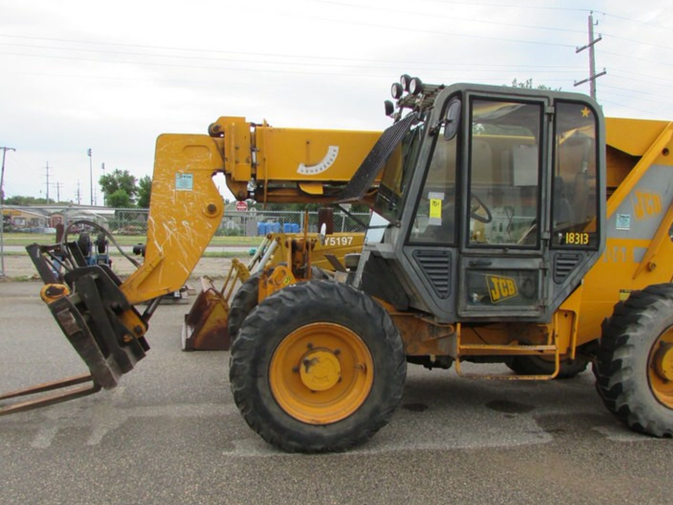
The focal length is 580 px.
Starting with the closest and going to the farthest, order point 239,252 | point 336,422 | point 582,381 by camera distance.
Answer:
point 336,422
point 582,381
point 239,252

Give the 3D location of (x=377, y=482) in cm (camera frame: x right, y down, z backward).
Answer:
(25, 139, -343)

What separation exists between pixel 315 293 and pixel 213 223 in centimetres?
124

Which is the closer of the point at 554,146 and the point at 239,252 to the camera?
the point at 554,146

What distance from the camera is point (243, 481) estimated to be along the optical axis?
11.2 feet

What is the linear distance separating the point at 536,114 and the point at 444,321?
1.64m

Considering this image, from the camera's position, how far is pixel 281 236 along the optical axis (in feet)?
23.9

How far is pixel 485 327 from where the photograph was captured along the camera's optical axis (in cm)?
443

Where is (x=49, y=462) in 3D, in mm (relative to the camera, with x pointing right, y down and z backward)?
(-1811, 1329, -3696)

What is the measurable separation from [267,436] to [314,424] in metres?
0.32

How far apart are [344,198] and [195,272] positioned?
447 inches

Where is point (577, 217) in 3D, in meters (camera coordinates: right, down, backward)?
(1.80, -0.26, -4.24)

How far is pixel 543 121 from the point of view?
13.5ft

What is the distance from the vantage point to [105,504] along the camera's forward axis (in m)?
3.16

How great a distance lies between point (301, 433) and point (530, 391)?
2.65 metres

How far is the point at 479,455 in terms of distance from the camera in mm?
3843

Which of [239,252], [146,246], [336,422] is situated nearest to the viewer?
[336,422]

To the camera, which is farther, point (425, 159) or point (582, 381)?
point (582, 381)

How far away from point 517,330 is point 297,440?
1.90 m

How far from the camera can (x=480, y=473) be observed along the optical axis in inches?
140

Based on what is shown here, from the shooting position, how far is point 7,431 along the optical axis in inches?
166

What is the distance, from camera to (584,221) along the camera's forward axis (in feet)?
13.9

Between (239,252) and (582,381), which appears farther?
(239,252)
